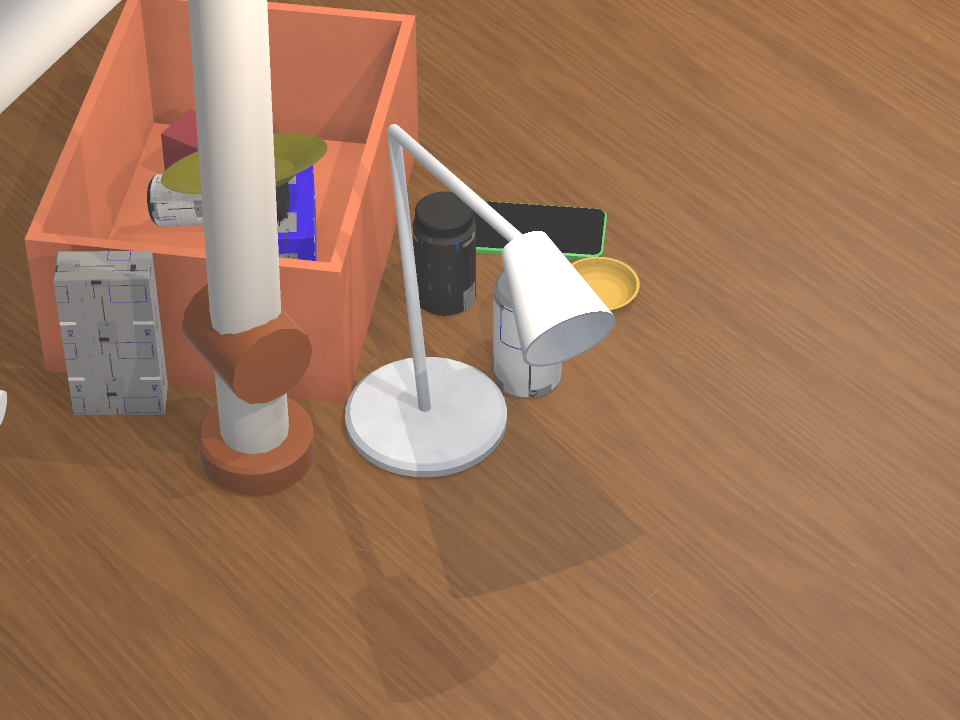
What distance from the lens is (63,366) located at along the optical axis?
8.360 ft

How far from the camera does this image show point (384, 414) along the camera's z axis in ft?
8.16

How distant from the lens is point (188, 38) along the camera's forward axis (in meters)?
2.74

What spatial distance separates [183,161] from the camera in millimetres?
2592

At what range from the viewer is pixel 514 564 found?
2.37 meters

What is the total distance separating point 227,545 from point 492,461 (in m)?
0.27

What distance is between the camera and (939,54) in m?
2.92

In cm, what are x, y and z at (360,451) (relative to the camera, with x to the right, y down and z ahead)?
(-11.3, 8.6, 246.4)

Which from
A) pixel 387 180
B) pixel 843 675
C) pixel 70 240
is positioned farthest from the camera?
pixel 387 180

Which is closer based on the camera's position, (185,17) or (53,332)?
(53,332)

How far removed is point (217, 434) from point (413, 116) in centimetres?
48.0

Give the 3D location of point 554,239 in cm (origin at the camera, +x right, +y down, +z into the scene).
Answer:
(7.6, -12.4, 268.2)

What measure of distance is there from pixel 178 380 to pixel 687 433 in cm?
49.5

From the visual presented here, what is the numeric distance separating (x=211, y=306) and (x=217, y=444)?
17.0 cm

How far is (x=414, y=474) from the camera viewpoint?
2443 mm

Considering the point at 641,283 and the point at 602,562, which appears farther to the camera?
the point at 641,283

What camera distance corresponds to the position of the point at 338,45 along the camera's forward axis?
2.72m
